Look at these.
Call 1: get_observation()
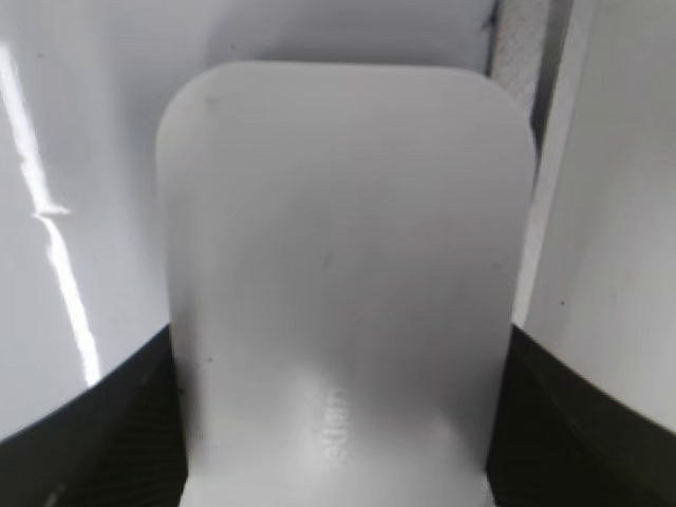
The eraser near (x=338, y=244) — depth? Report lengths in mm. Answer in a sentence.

I'd say 92 millimeters.

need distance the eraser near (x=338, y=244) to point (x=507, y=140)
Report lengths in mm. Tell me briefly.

Looks like 34 millimeters.

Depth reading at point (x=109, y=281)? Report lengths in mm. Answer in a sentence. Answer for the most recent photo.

That's 137 millimeters.

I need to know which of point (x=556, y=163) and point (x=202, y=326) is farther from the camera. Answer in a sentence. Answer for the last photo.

Point (x=556, y=163) is more distant.

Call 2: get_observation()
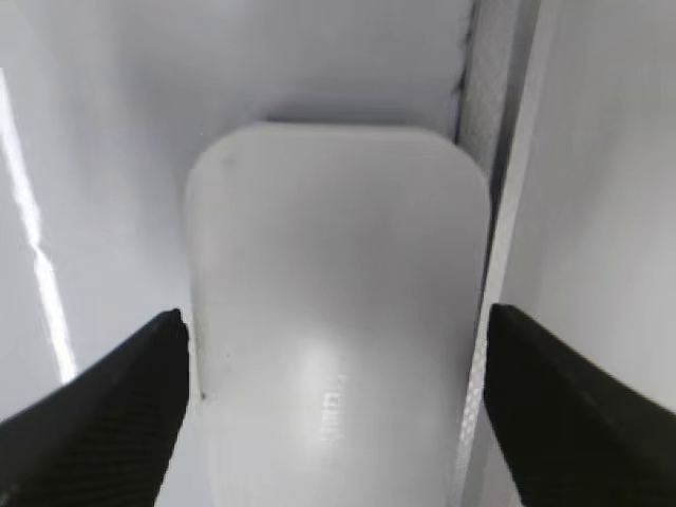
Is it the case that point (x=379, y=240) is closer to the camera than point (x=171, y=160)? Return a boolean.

true

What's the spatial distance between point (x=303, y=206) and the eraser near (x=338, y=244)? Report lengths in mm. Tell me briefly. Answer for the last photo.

Approximately 11 millimeters.

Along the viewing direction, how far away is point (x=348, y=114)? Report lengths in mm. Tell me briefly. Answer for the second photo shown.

Close to 128 millimeters.

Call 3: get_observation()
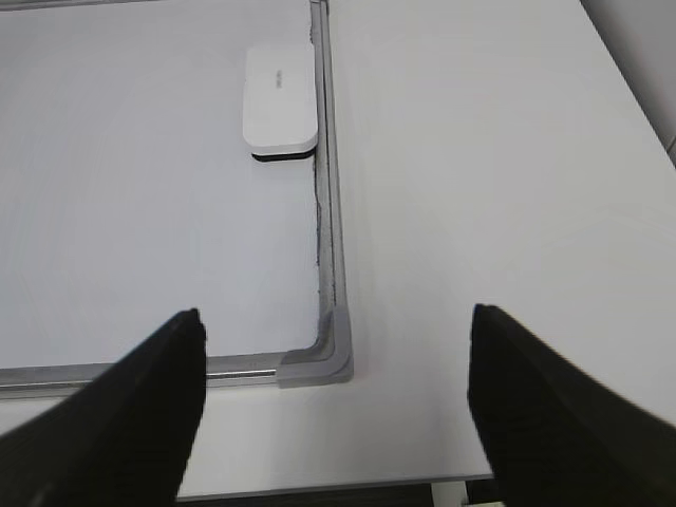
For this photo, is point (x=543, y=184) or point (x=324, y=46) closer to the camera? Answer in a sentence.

That would be point (x=543, y=184).

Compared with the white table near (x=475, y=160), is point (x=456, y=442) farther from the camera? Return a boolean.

false

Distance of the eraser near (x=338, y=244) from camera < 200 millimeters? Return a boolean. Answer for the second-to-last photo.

true

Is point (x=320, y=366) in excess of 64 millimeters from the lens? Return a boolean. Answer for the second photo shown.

true

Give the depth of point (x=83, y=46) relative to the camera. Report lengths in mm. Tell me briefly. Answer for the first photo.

Maybe 108 millimeters.

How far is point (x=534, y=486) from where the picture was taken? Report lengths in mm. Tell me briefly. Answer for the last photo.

86 millimeters or so.

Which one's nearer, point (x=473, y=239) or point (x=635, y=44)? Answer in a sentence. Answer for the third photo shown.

Point (x=473, y=239) sits closer.

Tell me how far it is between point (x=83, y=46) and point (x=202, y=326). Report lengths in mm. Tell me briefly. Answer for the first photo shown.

About 64 millimeters, straight-line.

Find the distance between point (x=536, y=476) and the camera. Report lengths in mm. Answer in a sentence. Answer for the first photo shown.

It's about 81 millimeters away.

